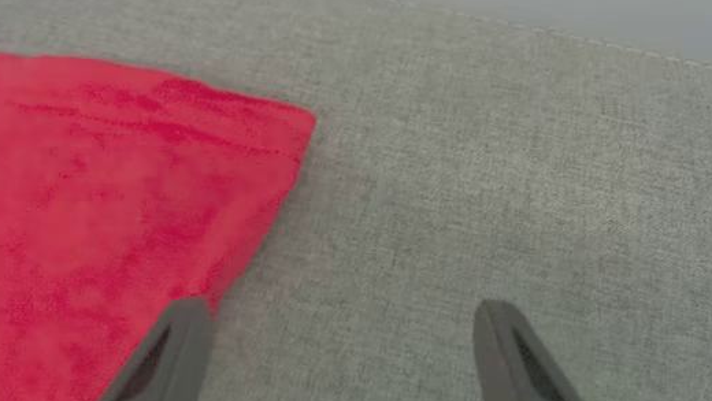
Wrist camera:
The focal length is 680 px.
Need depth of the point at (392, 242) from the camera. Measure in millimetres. 197 mm or so.
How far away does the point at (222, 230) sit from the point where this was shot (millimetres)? Roughly 194 mm from the viewpoint.
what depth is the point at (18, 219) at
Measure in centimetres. It's about 19.6 cm away.
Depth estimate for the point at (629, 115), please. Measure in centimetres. 22.2 cm.
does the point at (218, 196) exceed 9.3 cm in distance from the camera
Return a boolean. true
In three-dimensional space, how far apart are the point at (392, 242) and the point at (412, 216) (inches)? Roughly 0.4 in.
